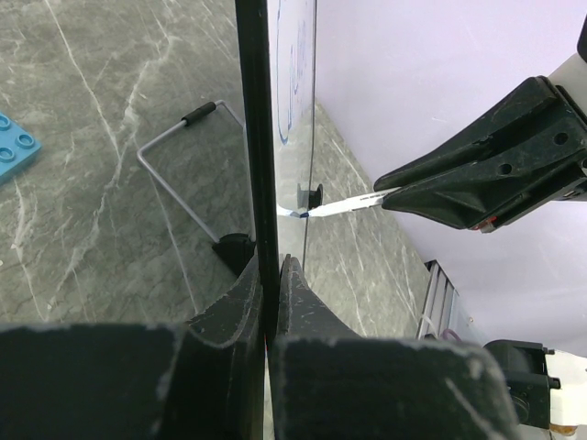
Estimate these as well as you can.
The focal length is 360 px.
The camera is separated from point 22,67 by 264 mm.
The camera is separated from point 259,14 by 71 mm.
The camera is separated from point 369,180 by 637 mm.
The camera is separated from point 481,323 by 720 mm.
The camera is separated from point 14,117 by 246 mm.
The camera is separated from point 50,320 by 215 mm.
